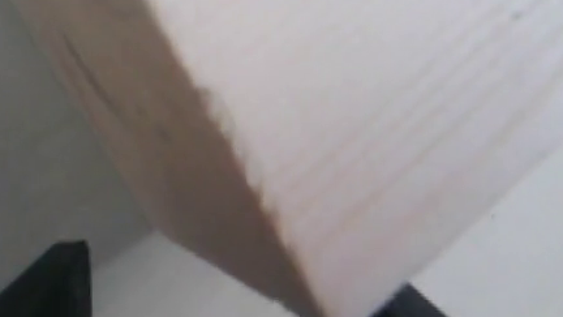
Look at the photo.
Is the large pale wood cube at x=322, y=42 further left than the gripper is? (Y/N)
N.
